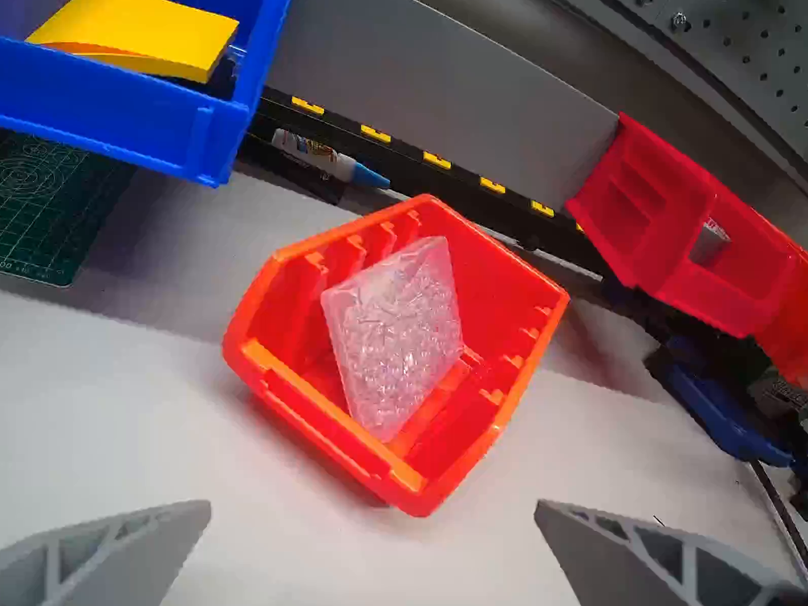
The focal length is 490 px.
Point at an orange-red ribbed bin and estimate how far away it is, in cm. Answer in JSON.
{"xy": [299, 351], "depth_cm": 23.0}
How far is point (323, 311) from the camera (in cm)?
20.9
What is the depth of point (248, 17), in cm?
25.9
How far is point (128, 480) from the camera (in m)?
0.174
